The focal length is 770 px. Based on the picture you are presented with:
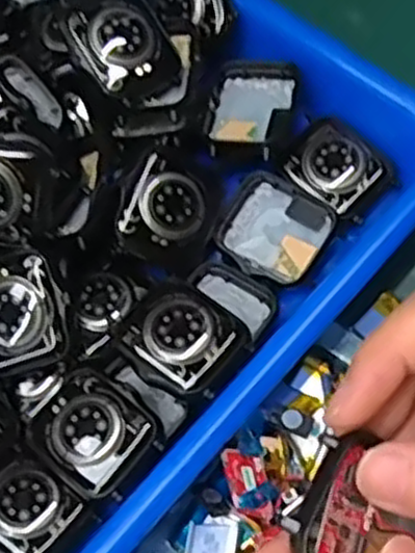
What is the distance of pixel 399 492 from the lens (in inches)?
6.82

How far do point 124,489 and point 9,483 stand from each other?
4.0cm

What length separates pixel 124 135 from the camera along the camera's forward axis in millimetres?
314

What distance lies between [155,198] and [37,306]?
58mm

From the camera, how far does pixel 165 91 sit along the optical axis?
313 millimetres

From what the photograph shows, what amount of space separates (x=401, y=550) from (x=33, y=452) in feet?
0.482

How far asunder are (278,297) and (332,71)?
3.80 inches

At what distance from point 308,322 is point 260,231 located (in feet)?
0.140

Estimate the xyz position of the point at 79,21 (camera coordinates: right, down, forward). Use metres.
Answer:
(-0.047, -0.095, 0.310)

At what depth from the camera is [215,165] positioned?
1.021ft

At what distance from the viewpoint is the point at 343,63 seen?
31.5cm

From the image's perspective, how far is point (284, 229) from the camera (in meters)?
0.303

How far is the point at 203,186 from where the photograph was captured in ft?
0.977

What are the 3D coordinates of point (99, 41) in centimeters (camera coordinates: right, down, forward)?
(-4.0, -8.7, 30.7)

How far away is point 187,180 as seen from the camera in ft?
0.966

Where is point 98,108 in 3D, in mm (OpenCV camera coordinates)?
(-42, -65, 320)

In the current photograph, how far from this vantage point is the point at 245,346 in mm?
270

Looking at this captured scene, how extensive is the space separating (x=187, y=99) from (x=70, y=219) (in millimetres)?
66
